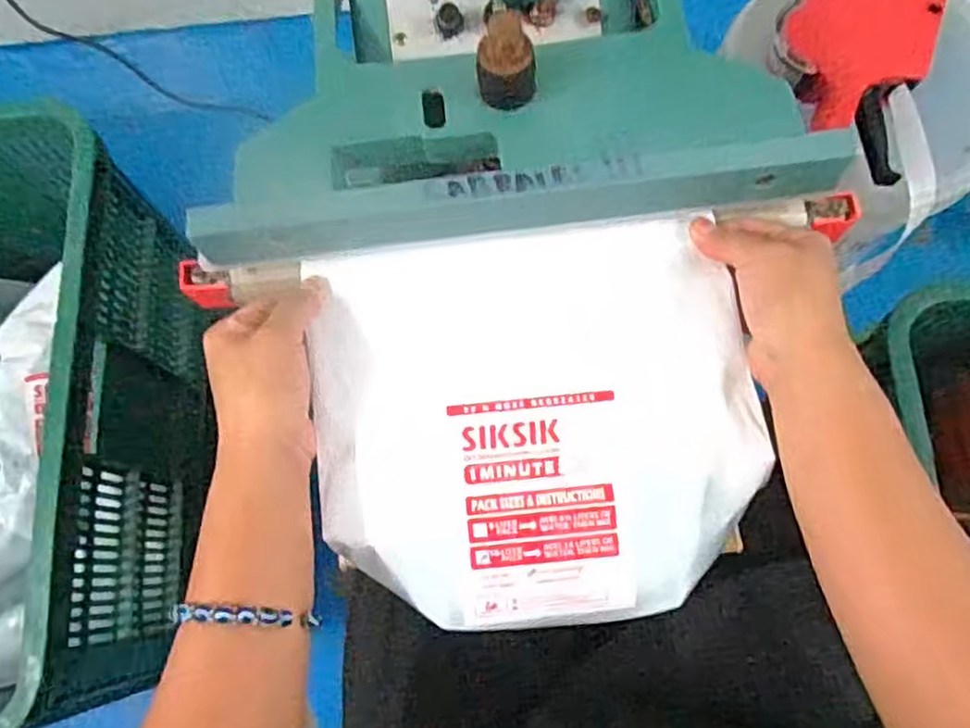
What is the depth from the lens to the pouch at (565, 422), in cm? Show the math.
Opposite edges: (316, 428), (768, 428)
Physical span across the view ≈ 26.1 cm
Span in the image = 768 - 316 = 452 px
Focal length ≈ 700 px
Depth = focal length · physical span / span in the image = 700 · 26.1 / 452 = 40.4 cm
